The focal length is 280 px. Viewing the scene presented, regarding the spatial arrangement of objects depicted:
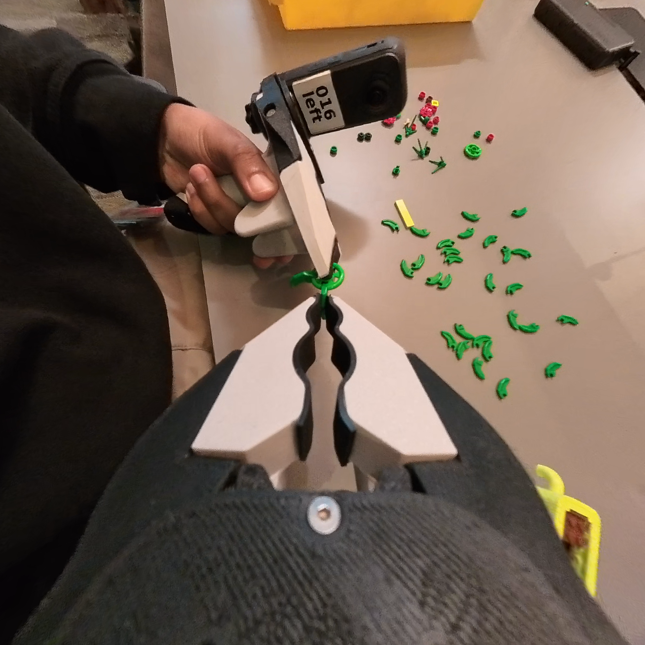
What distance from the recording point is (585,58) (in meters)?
0.38

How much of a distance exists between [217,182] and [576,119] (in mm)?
443

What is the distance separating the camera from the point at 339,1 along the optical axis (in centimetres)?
33.3

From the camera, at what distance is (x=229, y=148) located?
0.576ft

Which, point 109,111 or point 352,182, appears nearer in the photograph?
point 109,111

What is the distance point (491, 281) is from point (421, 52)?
32.8 cm

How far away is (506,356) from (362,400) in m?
0.23

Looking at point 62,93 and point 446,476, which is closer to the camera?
point 446,476

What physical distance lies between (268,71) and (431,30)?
238mm

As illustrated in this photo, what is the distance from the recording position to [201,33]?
1.113 ft

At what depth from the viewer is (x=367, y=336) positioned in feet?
0.33

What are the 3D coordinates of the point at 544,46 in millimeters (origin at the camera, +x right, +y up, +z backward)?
(308, 382, -384)

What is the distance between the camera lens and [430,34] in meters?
0.37

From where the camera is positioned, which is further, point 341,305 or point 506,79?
point 506,79

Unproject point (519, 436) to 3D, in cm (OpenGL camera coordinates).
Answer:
(16.0, -9.3, -22.4)

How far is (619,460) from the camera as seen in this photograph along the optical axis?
0.22 m

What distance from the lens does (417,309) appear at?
25.2cm

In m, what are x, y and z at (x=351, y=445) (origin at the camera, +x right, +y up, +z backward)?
(0.008, -0.032, -0.073)

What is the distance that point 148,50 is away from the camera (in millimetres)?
356

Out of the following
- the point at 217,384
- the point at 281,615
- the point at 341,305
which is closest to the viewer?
the point at 281,615

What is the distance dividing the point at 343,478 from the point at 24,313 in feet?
0.74

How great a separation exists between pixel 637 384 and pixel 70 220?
45.9cm

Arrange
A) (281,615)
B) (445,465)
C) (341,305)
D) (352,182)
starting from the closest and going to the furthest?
1. (281,615)
2. (445,465)
3. (341,305)
4. (352,182)
